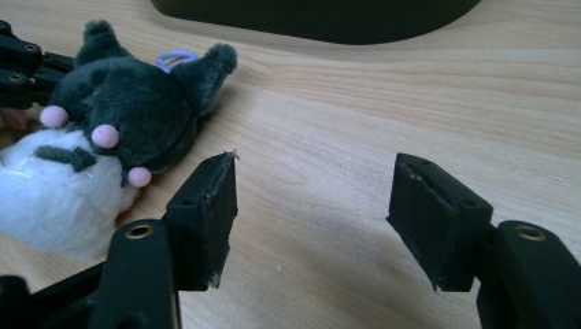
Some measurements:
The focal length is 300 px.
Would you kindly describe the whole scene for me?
A pale wood-grain surface fills most of the view, with two black gripper jaws held open at the bottom. On the left lies a dark and white plush toy with pink pom-poms and a small purple loop, next to some black mechanical parts. Part of a dark, rounded object is visible at the top edge.
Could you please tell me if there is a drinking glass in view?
No, there isn't.
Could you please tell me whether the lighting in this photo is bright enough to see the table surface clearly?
Yes, it is bright enough.
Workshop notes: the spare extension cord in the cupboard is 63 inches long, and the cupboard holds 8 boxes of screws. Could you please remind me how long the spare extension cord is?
It is 63 inches long.
Verify: pixel (236, 276) has smaller depth from the camera than pixel (28, 266).
Yes
